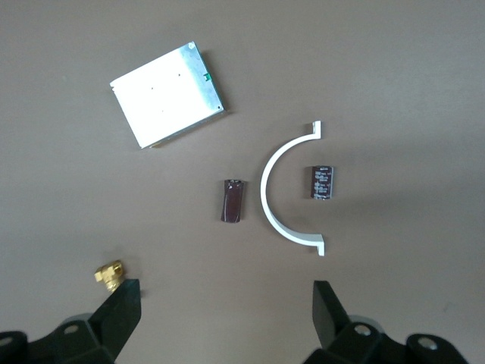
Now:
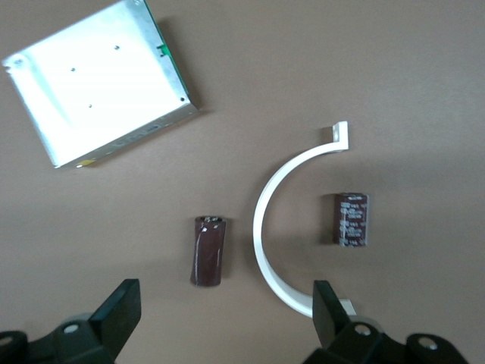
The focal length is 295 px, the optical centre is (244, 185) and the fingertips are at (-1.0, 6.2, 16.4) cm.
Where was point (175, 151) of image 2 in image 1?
[211, 138]
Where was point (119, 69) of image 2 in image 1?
[179, 89]
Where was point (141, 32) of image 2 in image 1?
[194, 66]
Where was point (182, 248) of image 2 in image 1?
[216, 199]
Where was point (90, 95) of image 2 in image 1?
[160, 105]
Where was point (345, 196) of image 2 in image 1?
[318, 167]
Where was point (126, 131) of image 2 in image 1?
[183, 127]
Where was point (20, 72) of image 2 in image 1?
[119, 90]
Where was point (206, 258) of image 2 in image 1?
[231, 205]
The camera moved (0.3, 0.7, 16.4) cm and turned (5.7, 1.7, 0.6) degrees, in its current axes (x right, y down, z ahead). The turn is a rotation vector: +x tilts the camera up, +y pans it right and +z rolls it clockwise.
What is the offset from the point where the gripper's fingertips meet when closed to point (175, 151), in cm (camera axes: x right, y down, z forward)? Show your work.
In image 1: (211, 138)
Lens distortion: small
Corrected for the turn = (211, 138) rotated by (-5.7, -1.7, -0.6) degrees = (202, 168)
Disparity in x = 202 - 175 = 27 px
Pixels from centre = 202 - 244 = -42 px
Depth = (focal length * move right - pixels from centre * move ahead) / disparity = (295 * 0.3 - (-42) * 16.4) / 27 = (88.5 - (-688.8)) / 27 = 777.3 / 27 = 28.8 cm
Right of the camera = (x - centre x) * depth / focal length = (175 - 244) * 28.8 / 295 = -6.7 cm
Down from the camera = (y - centre y) * depth / focal length = (151 - 185) * 28.8 / 295 = -3.3 cm
Offset = (right, down, depth) - fingertips = (-6.7, -3.3, 28.8) - (-1.0, 6.2, 16.4) = (-5.7, -9.5, 12.4) cm
Between the fingers? no
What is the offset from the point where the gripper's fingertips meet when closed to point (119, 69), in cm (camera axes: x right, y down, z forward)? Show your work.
In image 1: (179, 89)
Lens distortion: small
Corrected for the turn = (179, 89) rotated by (-5.7, -1.7, -0.6) degrees = (171, 121)
Disparity in x = 171 - 119 = 52 px
Pixels from centre = 171 - 244 = -73 px
Depth = (focal length * move right - pixels from centre * move ahead) / disparity = (295 * 0.3 - (-73) * 16.4) / 52 = (88.5 - (-1197.2)) / 52 = 1285.7 / 52 = 24.7 cm
Right of the camera ≈ -10.7 cm
Down from the camera ≈ -9.8 cm
Offset = (right, down, depth) - fingertips = (-10.7, -9.8, 24.7) - (-1.0, 6.2, 16.4) = (-9.7, -16.0, 8.3) cm
Between the fingers? no
